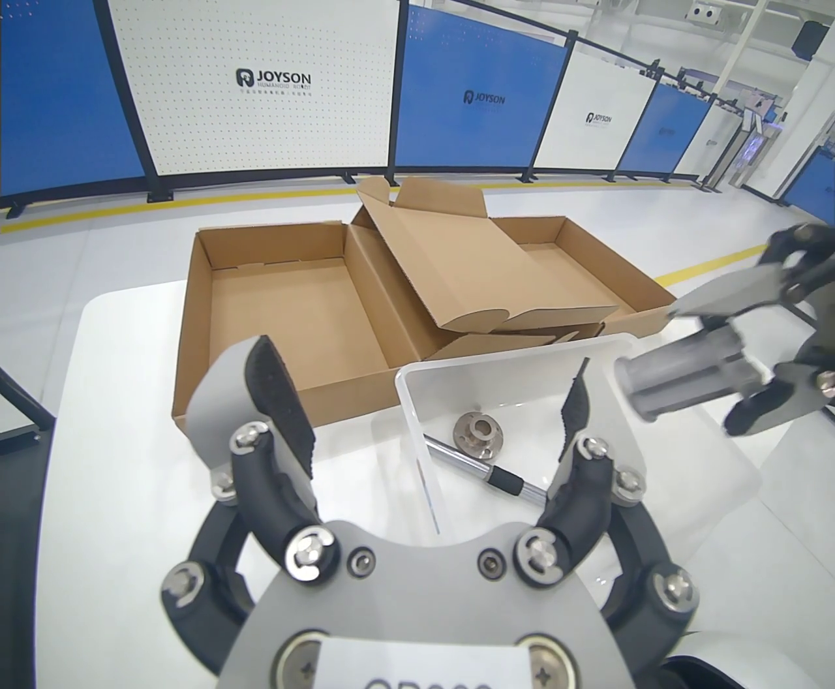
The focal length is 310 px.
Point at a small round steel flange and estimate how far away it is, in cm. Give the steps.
Location: (481, 434)
Opposite edges: (455, 423), (501, 446)
Span in pixels = √((501 − 455)² + (446 − 423)²) = 51 px
Actual span ≈ 5.6 cm
Depth = focal length × actual span / span in pixels = 310 × 5.6 / 51 = 34.0 cm
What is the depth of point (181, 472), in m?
0.299
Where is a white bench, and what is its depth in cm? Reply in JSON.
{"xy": [110, 424], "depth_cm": 32.0}
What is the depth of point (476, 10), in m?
1.635
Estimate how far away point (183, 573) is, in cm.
6.8
